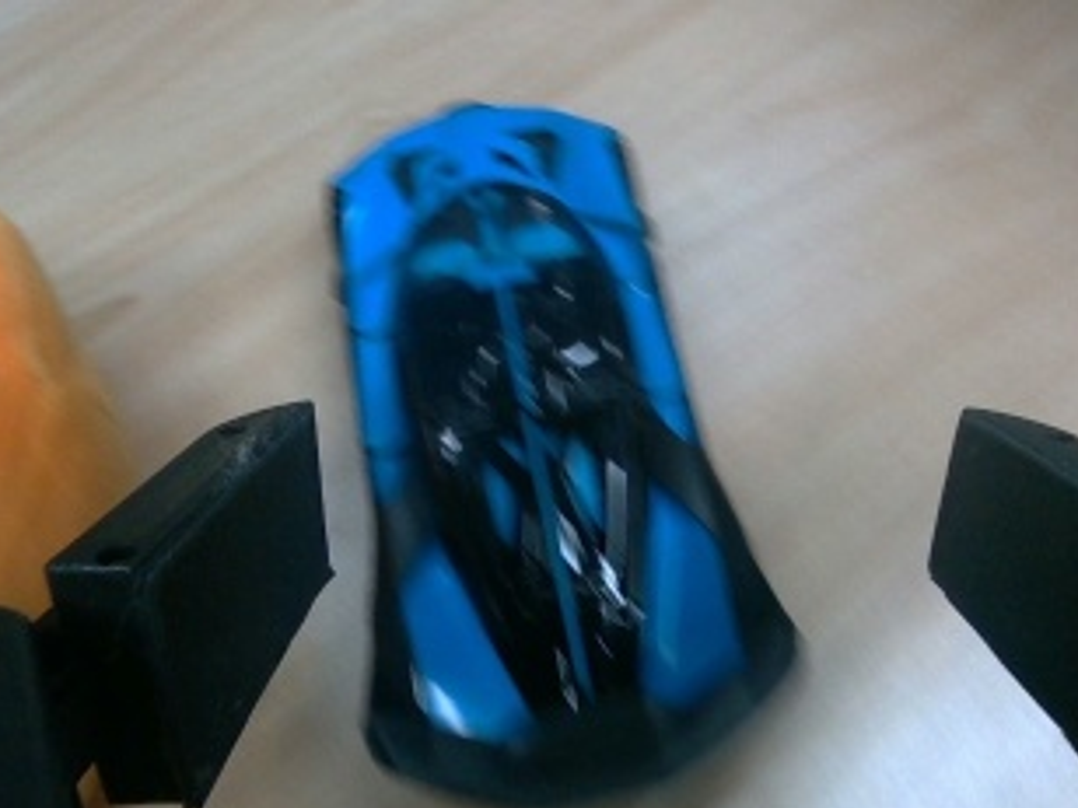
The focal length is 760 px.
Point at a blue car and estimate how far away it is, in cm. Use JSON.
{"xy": [589, 638], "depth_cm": 12.4}
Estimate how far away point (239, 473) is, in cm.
7.9
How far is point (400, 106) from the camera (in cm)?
20.2
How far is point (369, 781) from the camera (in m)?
0.142
